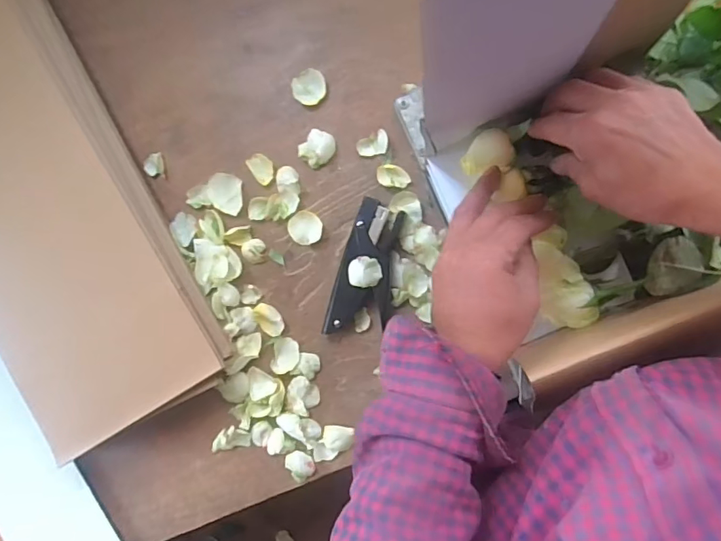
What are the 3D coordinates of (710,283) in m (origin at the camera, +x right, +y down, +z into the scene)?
(0.258, 0.010, 0.363)

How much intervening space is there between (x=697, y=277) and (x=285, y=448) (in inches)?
16.87

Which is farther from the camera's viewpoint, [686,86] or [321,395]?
[321,395]

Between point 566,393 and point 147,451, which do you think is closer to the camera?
point 566,393

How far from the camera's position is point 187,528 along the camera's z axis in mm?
583

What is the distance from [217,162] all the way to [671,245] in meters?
0.456

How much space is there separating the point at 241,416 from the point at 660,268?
0.436 m

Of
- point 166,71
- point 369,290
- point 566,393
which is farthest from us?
point 166,71

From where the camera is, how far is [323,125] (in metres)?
0.552

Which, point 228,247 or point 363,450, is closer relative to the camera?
point 363,450

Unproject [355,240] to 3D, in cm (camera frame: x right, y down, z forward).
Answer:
(-0.5, -3.2, 52.7)

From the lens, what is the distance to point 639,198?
322 millimetres

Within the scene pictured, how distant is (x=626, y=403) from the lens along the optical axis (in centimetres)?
28.5

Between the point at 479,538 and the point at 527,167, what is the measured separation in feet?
0.939

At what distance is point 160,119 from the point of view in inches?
22.89

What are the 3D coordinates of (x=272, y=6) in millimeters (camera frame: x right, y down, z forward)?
(-98, -296, 566)

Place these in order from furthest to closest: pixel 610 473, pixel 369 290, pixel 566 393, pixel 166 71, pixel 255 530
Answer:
pixel 255 530, pixel 166 71, pixel 369 290, pixel 566 393, pixel 610 473

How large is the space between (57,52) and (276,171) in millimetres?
270

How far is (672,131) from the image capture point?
31.1cm

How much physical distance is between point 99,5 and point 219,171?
0.244 meters

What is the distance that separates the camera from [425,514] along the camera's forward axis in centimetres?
31.4

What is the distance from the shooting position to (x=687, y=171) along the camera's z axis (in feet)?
0.994

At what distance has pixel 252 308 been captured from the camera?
1.845 feet
